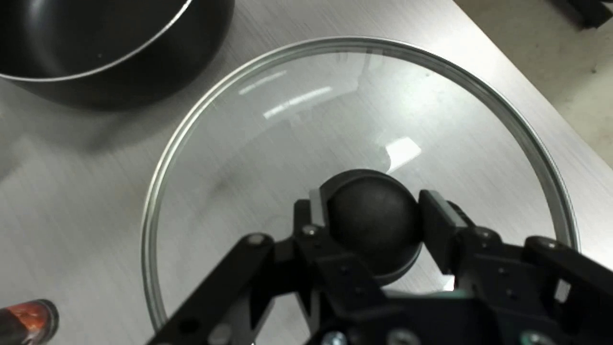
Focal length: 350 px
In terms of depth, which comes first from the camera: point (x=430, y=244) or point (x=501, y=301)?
Point (x=501, y=301).

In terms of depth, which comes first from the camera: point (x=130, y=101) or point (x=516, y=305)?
Point (x=516, y=305).

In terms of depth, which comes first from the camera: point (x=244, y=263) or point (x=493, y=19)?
Point (x=244, y=263).

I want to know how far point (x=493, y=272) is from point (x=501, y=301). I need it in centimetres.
1.2 cm.

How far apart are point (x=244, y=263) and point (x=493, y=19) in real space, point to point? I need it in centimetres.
133.3 cm.

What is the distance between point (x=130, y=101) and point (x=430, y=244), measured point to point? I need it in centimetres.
27.7 cm.

